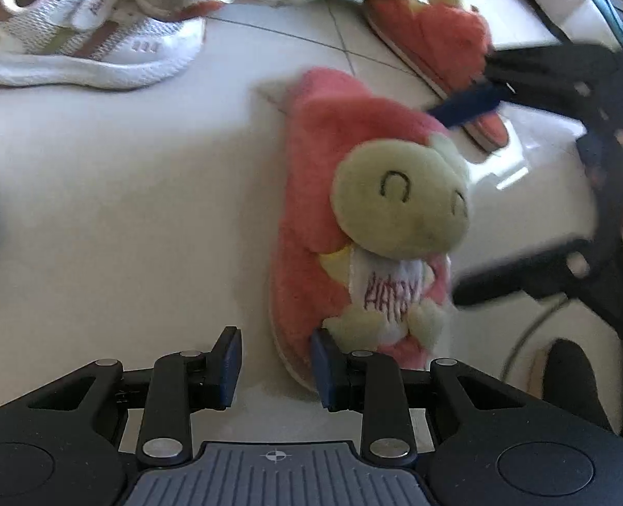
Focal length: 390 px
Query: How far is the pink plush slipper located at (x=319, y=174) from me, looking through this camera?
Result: 0.172 meters
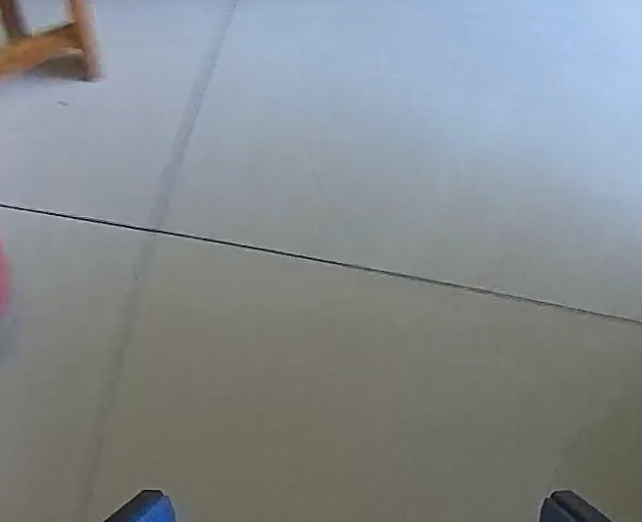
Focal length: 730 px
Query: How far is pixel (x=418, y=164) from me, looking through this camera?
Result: 0.516 meters
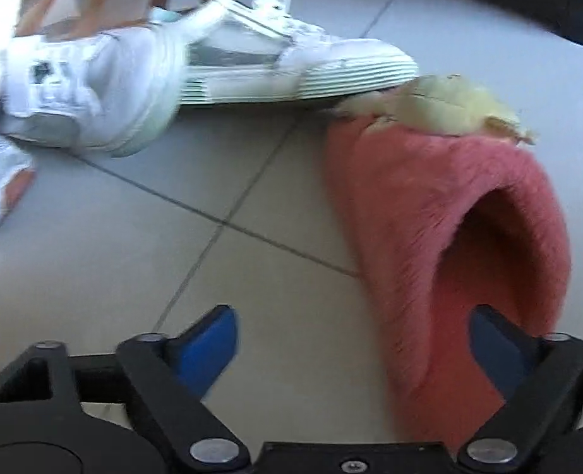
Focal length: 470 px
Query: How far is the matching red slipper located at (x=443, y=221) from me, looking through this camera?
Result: 0.175 meters
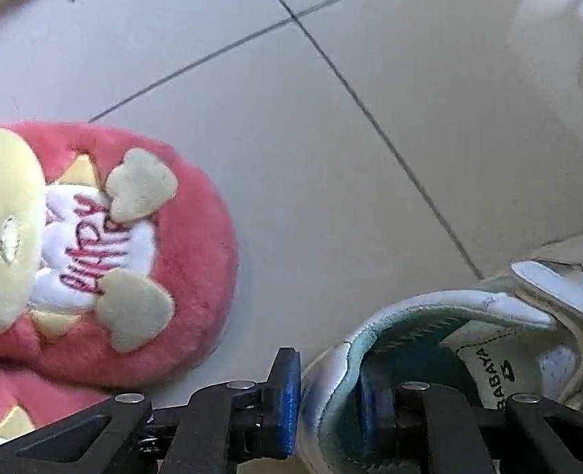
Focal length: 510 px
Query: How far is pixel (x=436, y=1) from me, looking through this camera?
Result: 0.250 meters
